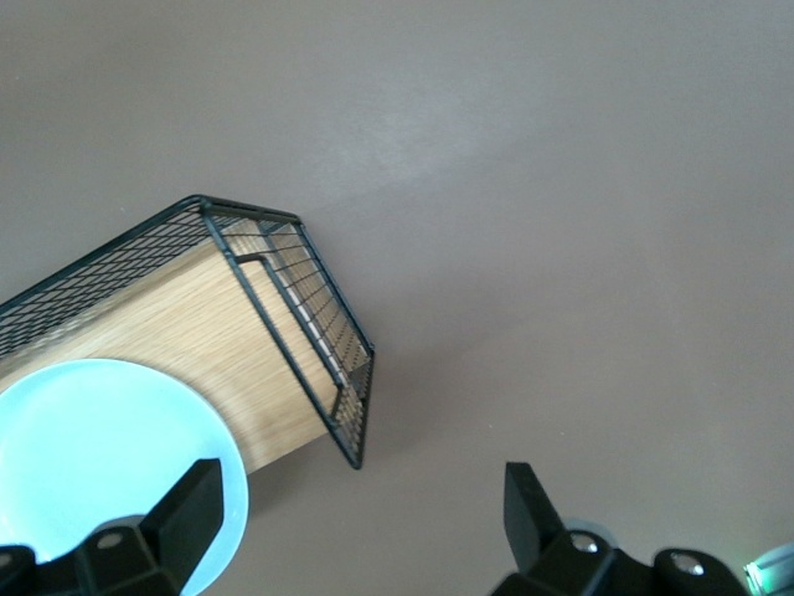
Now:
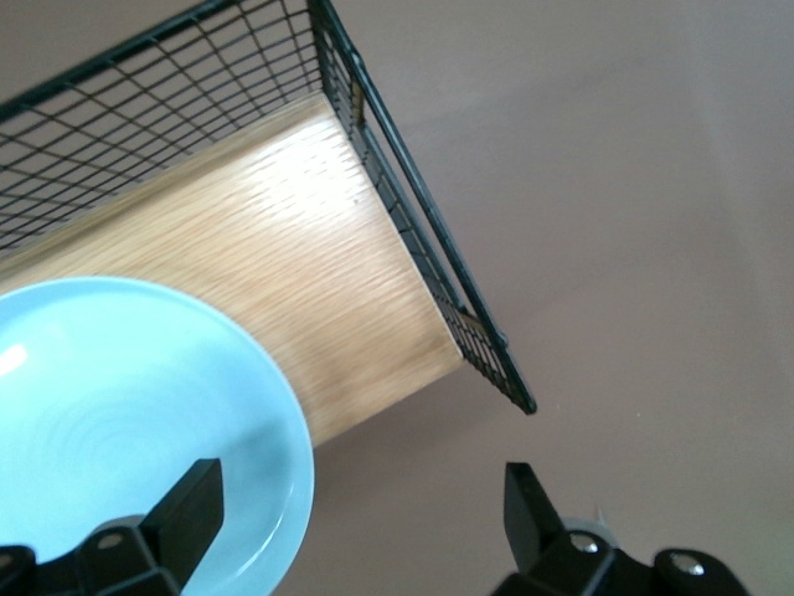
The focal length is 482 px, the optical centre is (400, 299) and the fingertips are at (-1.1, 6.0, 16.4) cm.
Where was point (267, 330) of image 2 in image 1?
[217, 388]
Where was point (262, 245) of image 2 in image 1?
[212, 328]
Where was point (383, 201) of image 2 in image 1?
[293, 300]
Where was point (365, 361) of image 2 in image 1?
[287, 411]
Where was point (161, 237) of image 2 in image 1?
[141, 325]
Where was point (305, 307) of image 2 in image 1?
[243, 372]
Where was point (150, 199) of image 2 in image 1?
[132, 298]
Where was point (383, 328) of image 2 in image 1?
[300, 388]
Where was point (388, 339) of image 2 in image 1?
[304, 395]
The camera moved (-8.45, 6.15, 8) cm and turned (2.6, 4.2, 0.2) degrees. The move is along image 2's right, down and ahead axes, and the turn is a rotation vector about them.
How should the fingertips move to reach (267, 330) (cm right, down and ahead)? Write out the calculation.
In image 1: (217, 388)
Lens distortion: small
With the camera's turn undone = (217, 388) rotated by (-2.6, -4.2, -0.2) degrees = (174, 415)
Disparity in x = 174 − 267 = -93 px
Pixels from centre = 174 − 400 = -226 px
Depth = (focal length × move right − pixels from centre × move ahead) / disparity = (482 × (-8.45) − (-226) × 8) / (-93) = (-4072.9 − (-1808)) / (-93) = -2264.9 / (-93) = 24.4 cm
Right of the camera = (x − centre x) × depth / focal length = (267 − 400) × 24.4 / 482 = -6.7 cm
Down from the camera = (y − centre y) × depth / focal length = (330 − 299) × 24.4 / 482 = 1.6 cm
Offset = (right, down, depth) − fingertips = (-6.7, 1.6, 24.4) − (-1.1, 6.0, 16.4) = (-5.6, -4.4, 8.0) cm
Between the fingers? no
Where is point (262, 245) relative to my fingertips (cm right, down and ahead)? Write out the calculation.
In image 1: (212, 328)
Lens distortion: small
With the camera's turn undone = (212, 328) rotated by (-2.6, -4.2, -0.2) degrees = (169, 352)
Disparity in y = 352 − 245 = 107 px
Pixels from centre = 352 − 299 = 53 px
Depth = (focal length × move down − pixels from centre × move ahead) / disparity = (482 × 6.15 − 53 × 8) / 107 = (2964.3 − 424) / 107 = 2540.3 / 107 = 23.7 cm
Right of the camera = (x − centre x) × depth / focal length = (262 − 400) × 23.7 / 482 = -6.8 cm
Down from the camera = (y − centre y) × depth / focal length = (245 − 299) × 23.7 / 482 = -2.7 cm
Offset = (right, down, depth) − fingertips = (-6.8, -2.7, 23.7) − (-1.1, 6.0, 16.4) = (-5.7, -8.7, 7.3) cm
Between the fingers? no
